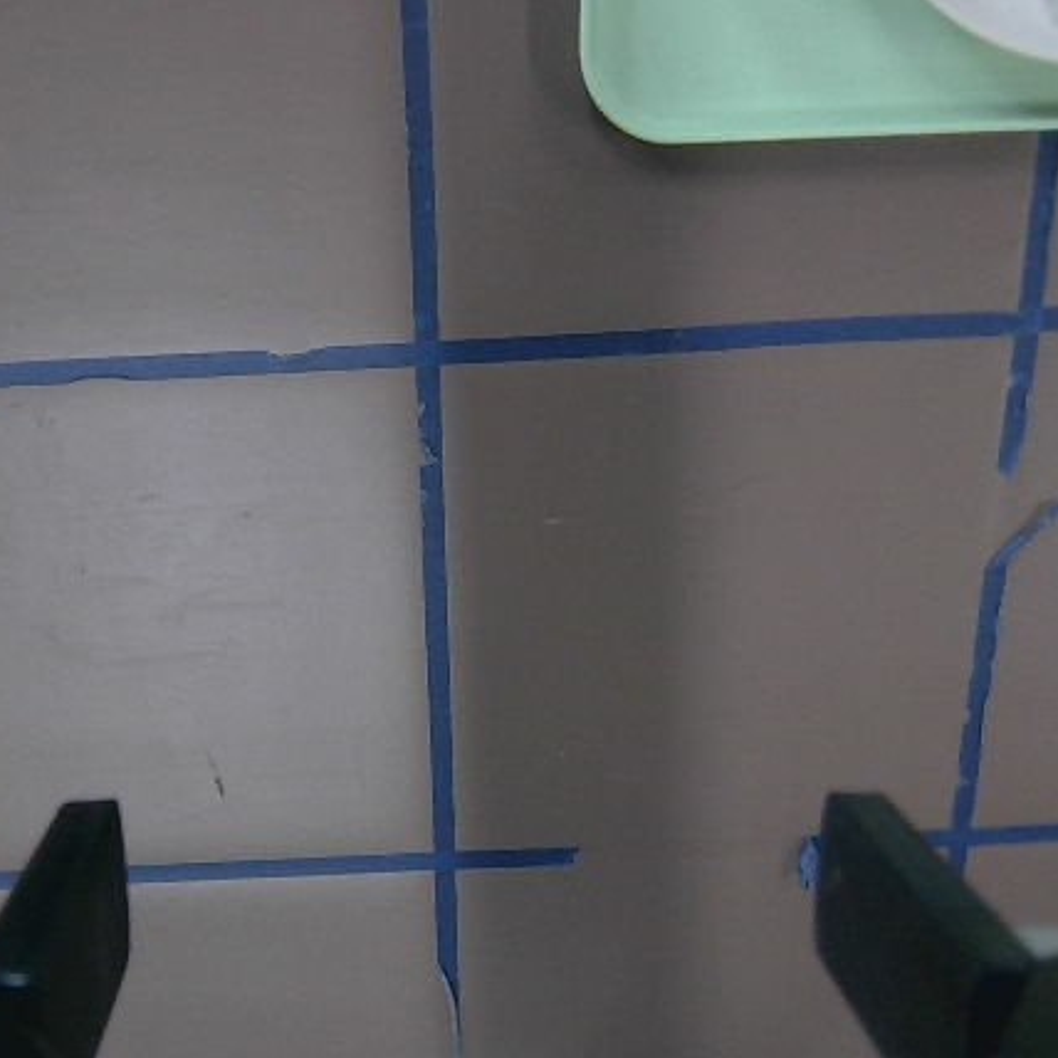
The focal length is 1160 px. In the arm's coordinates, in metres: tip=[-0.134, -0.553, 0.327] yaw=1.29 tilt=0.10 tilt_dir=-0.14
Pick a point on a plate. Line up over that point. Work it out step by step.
Plate: at (1012, 1)
Spot straight below the gripper: (419, 393)
Offset right in the image: about 0.218 m
Offset up in the image: about 0.143 m
Image right, in the arm's axes = (cos(yaw), sin(yaw)) = (cos(1.29), sin(1.29)) = (0.277, 0.961)
Image up, in the arm's axes = (-sin(yaw), cos(yaw)) = (-0.961, 0.277)
Move = offset right * image right + offset up * image up = 0.218 * (0.277, 0.961) + 0.143 * (-0.961, 0.277) = (-0.077, 0.249) m
New position = tip + move = (-0.134, -0.553) + (-0.077, 0.249) = (-0.211, -0.304) m
Distance to move = sqrt((-0.077)^2 + 0.249^2) = 0.261 m
Lined up already (within 0.02 m)? 0.261 >= 0.02, so no
